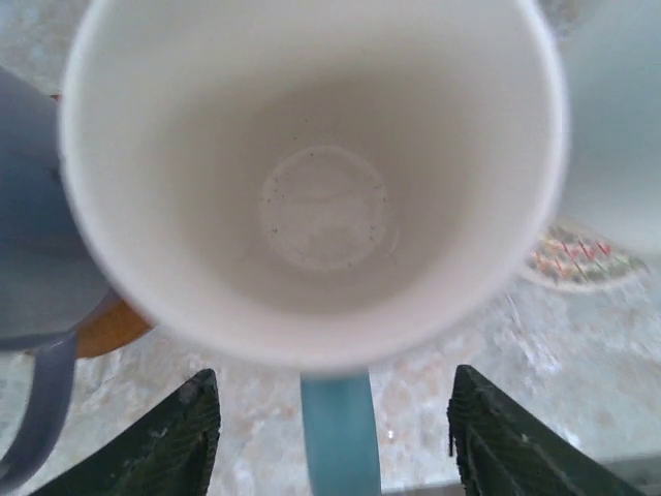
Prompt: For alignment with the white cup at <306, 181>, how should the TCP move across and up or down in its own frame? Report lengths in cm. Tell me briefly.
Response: You'd move 1.1 cm to the left and 2.1 cm up.

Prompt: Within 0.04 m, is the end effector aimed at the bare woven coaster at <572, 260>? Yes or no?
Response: no

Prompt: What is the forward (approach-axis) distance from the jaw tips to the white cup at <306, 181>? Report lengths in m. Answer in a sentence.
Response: Projected onto the approach axis, the distance from the fingertips to the white cup at <306, 181> comes to 0.093 m.

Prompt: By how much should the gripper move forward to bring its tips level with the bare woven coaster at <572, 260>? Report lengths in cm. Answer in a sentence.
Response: To be level with the bare woven coaster at <572, 260>, the gripper must still advance 7.6 cm.

